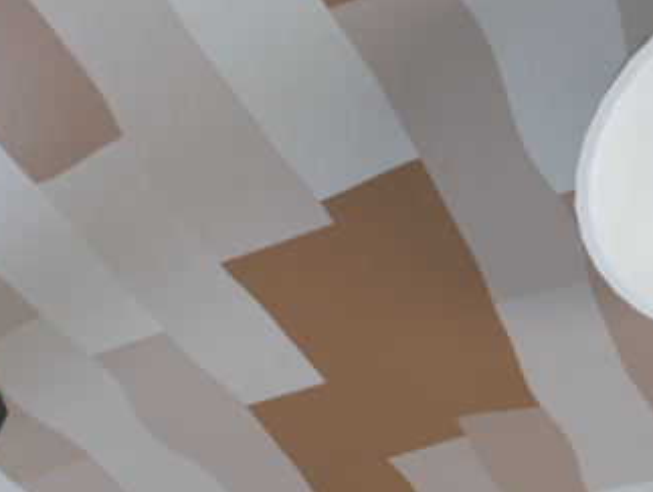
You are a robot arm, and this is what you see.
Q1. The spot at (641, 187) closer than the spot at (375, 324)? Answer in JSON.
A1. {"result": true}

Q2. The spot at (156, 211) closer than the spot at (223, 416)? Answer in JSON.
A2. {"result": true}

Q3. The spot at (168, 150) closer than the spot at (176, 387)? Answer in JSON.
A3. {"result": true}

